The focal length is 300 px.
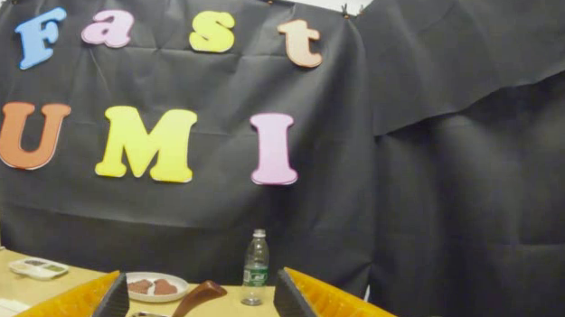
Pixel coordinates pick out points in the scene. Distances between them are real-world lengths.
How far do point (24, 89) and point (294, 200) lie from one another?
3.859 feet

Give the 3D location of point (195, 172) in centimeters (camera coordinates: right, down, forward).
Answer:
(-29.9, 5.8, 96.5)

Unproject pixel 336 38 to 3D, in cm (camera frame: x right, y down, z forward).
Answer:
(29.4, -63.7, 125.9)

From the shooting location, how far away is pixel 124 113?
3.044 feet

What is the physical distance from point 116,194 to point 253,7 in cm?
111.7

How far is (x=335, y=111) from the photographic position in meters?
1.190

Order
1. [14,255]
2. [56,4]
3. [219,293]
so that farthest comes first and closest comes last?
[56,4] > [14,255] > [219,293]

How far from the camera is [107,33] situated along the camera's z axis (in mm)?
946

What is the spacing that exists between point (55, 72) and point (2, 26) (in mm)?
511

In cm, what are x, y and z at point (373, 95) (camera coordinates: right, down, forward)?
(42.1, -31.0, 121.7)

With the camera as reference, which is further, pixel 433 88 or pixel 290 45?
pixel 290 45

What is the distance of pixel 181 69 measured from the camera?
102.9 cm

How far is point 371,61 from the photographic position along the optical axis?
1.239 metres

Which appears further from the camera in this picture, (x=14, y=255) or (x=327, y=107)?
(x=327, y=107)

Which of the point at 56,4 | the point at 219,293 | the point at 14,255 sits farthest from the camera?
the point at 56,4

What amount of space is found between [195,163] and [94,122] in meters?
0.424

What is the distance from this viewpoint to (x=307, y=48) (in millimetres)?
1213

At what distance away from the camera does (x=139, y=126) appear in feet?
3.076

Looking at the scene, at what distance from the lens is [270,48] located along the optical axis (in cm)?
116.3

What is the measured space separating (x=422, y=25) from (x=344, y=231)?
3.157 feet

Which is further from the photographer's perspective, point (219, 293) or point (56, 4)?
point (56, 4)

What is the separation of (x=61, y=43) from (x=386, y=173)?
1.484m

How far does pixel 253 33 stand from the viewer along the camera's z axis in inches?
45.67
